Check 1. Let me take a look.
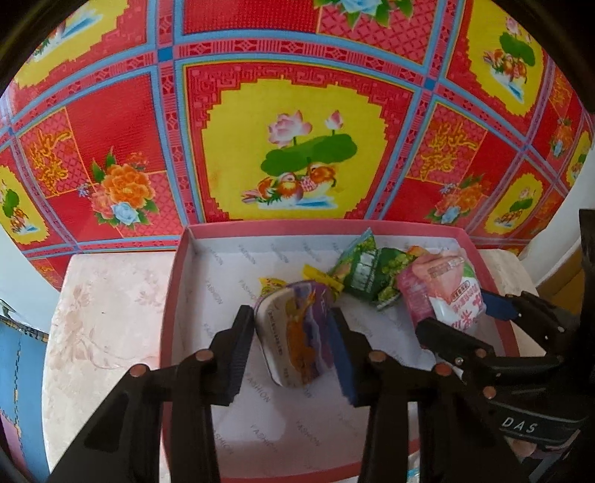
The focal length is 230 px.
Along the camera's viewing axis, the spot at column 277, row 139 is 12.0 cm out.
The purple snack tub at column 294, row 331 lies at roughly 11.7 cm from the camera.
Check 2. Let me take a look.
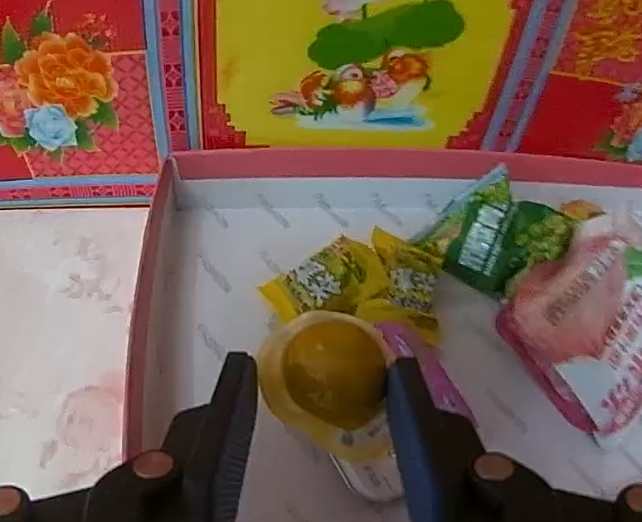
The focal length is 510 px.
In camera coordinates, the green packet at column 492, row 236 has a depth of 19.9 cm.
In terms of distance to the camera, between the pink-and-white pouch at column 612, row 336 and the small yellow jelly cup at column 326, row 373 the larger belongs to the pink-and-white pouch.
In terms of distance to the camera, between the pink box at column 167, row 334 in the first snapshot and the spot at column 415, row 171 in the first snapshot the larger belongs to the spot at column 415, row 171 in the first snapshot.
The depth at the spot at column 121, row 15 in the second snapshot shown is 15.6 cm.
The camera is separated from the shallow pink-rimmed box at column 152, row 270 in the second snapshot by 17.7 cm.
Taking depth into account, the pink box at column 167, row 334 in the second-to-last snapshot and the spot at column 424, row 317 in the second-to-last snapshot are 15.6 cm apart.
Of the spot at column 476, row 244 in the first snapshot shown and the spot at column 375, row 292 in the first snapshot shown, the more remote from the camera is the spot at column 476, row 244 in the first snapshot shown.
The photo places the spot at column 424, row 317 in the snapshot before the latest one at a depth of 12.0 cm.
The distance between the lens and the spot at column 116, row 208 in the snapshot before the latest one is 13.7 cm.
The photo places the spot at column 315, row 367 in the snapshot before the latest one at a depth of 12.1 cm.
